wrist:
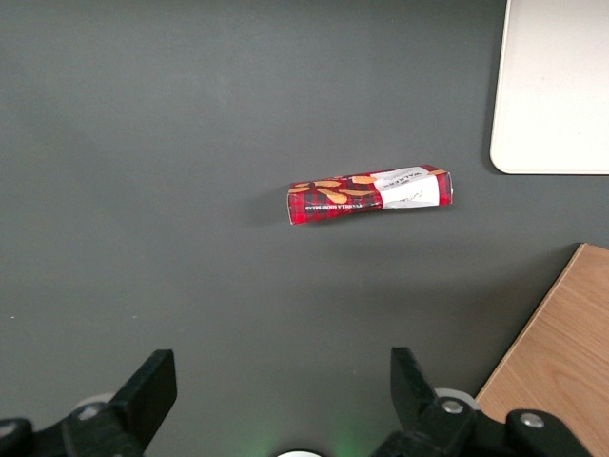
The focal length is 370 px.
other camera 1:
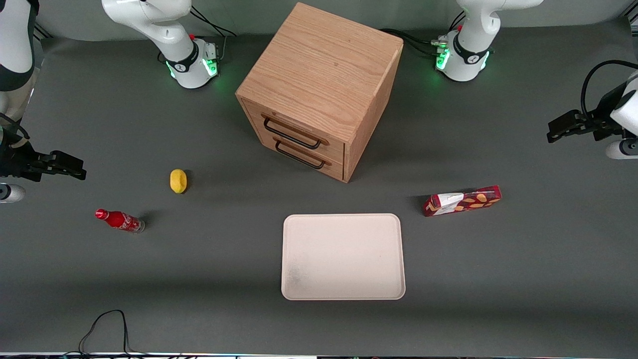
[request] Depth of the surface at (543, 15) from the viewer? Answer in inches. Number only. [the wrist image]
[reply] 20.0
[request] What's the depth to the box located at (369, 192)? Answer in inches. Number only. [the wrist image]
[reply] 19.1
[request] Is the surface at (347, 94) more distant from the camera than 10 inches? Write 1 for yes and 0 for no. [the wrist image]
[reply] 1
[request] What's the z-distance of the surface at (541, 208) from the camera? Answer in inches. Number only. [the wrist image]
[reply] 22.6
